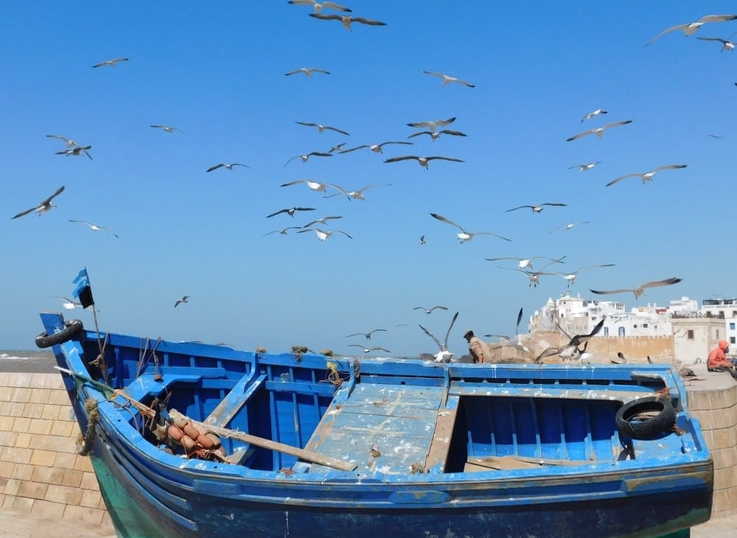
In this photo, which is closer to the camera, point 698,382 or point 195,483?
point 195,483

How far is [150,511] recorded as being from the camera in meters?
10.2

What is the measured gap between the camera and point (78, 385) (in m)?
11.3

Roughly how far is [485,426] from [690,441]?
371 centimetres

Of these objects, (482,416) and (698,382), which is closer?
(482,416)

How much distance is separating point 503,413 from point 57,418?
965 centimetres

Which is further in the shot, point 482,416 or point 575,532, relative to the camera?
point 482,416

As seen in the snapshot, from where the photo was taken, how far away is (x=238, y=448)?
11031mm

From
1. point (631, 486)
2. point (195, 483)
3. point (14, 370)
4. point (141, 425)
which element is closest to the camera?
point (631, 486)

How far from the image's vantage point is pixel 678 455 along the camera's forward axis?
7496 millimetres

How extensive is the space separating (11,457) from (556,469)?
12.2 meters

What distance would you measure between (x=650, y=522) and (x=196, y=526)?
597cm

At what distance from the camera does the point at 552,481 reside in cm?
746

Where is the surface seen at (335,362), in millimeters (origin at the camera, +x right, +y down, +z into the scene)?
(-589, 1687, 11602)

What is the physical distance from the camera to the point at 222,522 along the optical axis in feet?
28.9

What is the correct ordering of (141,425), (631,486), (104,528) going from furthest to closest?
(104,528)
(141,425)
(631,486)

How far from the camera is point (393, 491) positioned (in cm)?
787

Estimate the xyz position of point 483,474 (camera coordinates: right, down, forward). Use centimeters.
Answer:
(135, 243, 764)

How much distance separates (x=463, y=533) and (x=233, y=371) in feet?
20.2

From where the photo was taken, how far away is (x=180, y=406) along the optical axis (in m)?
12.3

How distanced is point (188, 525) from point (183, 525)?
6.4 inches

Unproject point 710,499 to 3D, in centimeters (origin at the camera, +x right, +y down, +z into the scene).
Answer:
(395, 266, 747)

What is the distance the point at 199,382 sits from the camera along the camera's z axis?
1235 cm
